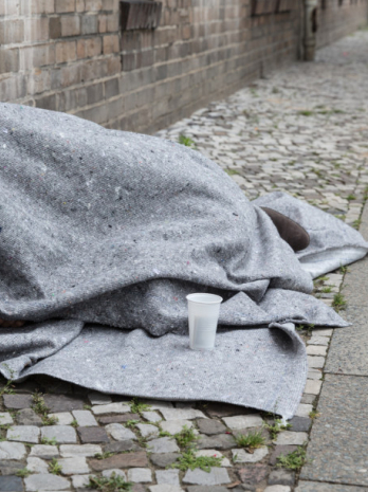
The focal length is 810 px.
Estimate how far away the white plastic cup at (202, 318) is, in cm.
277.7
